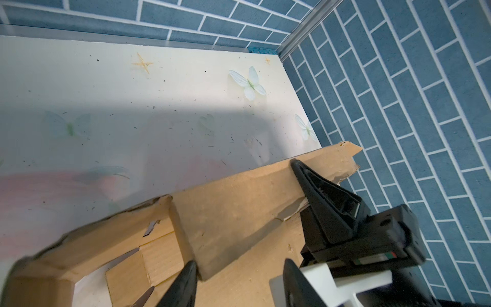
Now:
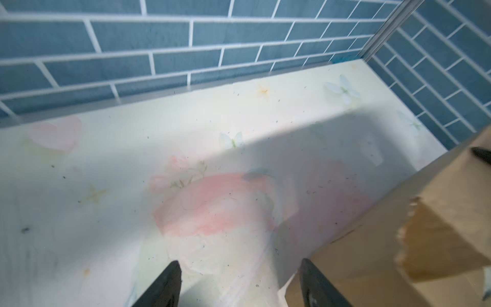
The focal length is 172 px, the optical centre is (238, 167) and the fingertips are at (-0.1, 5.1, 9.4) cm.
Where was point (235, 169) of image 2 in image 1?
[64, 166]
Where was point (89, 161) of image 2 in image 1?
out of view
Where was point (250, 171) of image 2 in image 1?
[92, 170]
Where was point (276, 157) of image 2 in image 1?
[141, 153]
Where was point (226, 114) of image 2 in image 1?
[65, 84]
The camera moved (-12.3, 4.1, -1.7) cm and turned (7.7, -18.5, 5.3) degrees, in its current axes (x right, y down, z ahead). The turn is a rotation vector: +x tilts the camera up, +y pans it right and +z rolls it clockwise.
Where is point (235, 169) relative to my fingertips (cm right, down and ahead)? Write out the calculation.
In image 1: (64, 166)
Lens distortion: small
Without the rotation = (64, 166) rotated by (-7.7, 18.5, -5.3) degrees = (151, 198)
Shift in x = 151 − 235 = -84 px
Pixels from centre = 151 − 238 = -87 px
Depth = (focal length × move right − pixels from centre × move ahead) / shift = (172 × (-12.3) − (-87) × (-1.7)) / (-84) = (-2115.6 − 147.9) / (-84) = -2263.5 / (-84) = 26.9 cm
Right of the camera = (x − centre x) × depth / focal length = (235 − 238) × 26.9 / 172 = -0.5 cm
Down from the camera = (y − centre y) × depth / focal length = (169 − 167) × 26.9 / 172 = 0.3 cm
Offset = (right, down, depth) − fingertips = (-0.5, 0.3, 26.9) − (-0.1, 5.1, 9.4) = (-0.4, -4.8, 17.5) cm
Would closing now pinch that exact spot? no
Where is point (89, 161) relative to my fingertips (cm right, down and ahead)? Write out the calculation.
In image 1: out of view, so can't triangulate
Depth ≈ 21.7 cm
Right of the camera = (x − centre x) × depth / focal length = (89 − 238) × 21.7 / 172 = -18.8 cm
Down from the camera = (y − centre y) × depth / focal length = (161 − 167) × 21.7 / 172 = -0.8 cm
Offset = (right, down, depth) − fingertips = (-18.8, -0.8, 21.7) − (-0.1, 5.1, 9.4) = (-18.7, -5.9, 12.3) cm
Would closing now pinch that exact spot? no
